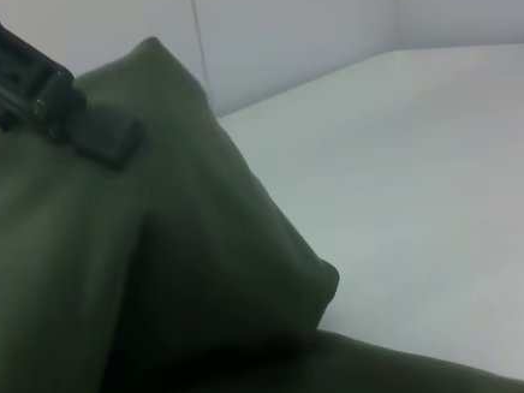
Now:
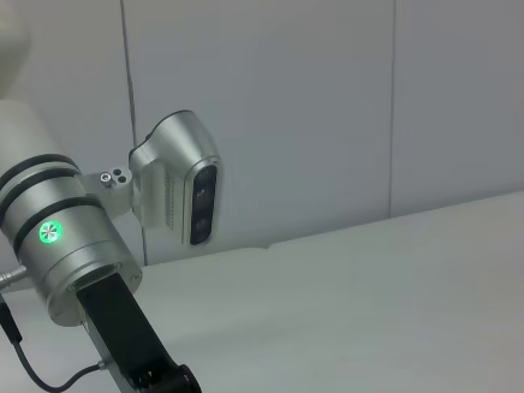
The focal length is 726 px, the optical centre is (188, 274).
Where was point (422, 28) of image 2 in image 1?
out of view
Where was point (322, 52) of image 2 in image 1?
out of view
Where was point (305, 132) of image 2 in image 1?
[109, 39]
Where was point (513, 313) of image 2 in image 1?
[345, 174]
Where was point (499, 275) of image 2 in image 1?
[326, 146]
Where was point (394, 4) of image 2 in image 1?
out of view
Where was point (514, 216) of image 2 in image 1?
[333, 94]
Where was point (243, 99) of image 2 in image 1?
[32, 10]
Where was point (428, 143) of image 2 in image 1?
[237, 35]
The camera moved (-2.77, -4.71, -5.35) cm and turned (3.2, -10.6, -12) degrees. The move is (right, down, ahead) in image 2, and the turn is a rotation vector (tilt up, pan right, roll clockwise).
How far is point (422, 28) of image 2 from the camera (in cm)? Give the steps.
Match in image 1: out of view, so can't triangulate
Depth ≈ 99.9 cm
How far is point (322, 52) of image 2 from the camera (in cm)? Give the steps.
Match in image 1: out of view, so can't triangulate
Depth ≈ 95.3 cm
